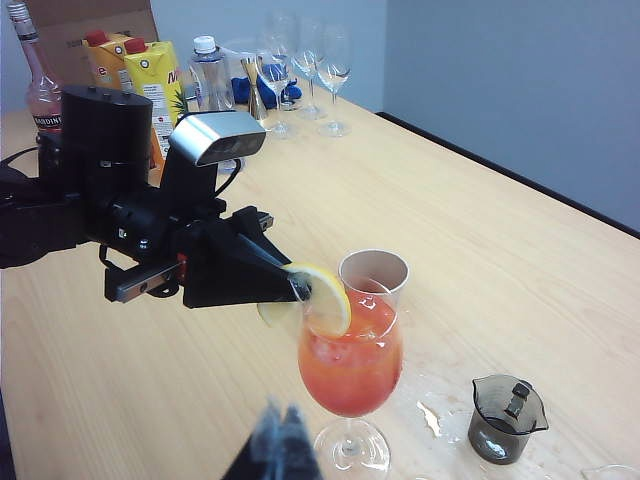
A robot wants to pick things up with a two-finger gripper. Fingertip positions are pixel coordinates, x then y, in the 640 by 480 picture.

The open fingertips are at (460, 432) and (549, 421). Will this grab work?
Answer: Yes

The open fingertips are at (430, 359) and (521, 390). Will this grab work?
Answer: No

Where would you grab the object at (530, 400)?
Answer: [[457, 394], [555, 440]]

